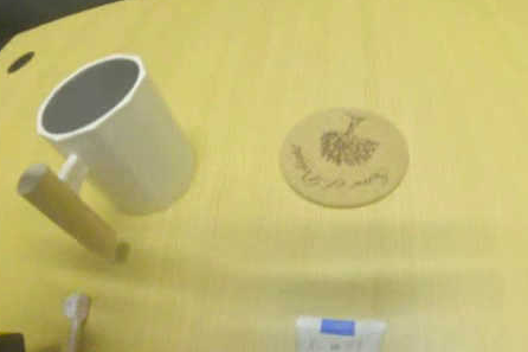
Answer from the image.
Query: how wide would u say the round wooden coaster located at 343,155 is
Result: 3.4 inches.
Query: I'm trying to tell which is farther from the camera, the white toothpaste tube located at 333,345 or the round wooden coaster located at 343,155.
Result: The round wooden coaster.
Query: How far from the round wooden coaster located at 343,155 is the white toothpaste tube located at 333,345?
Result: 5.5 inches.
